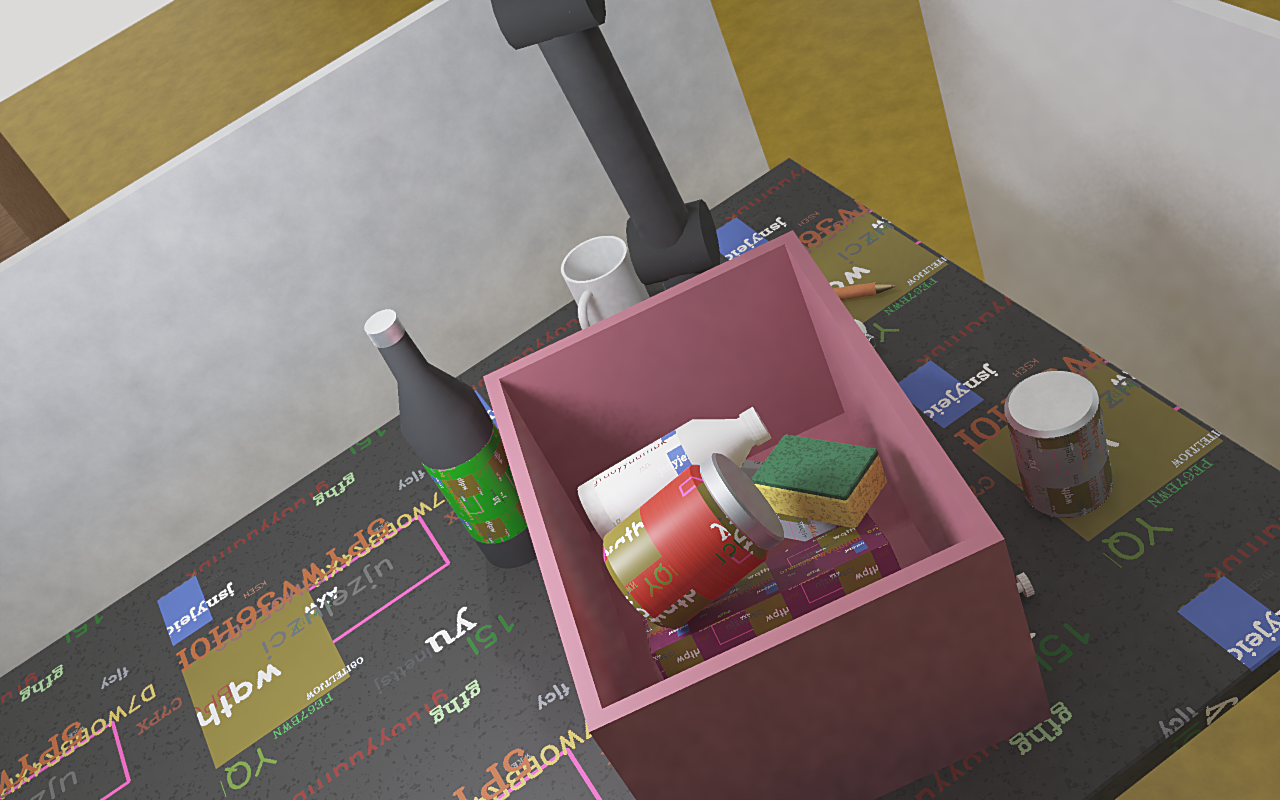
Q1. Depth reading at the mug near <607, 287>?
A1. ~1.49 m

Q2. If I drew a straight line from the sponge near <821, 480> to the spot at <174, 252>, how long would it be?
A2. ~0.79 m

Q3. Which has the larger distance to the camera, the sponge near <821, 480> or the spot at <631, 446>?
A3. the spot at <631, 446>

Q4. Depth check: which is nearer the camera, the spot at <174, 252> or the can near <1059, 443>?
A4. the can near <1059, 443>

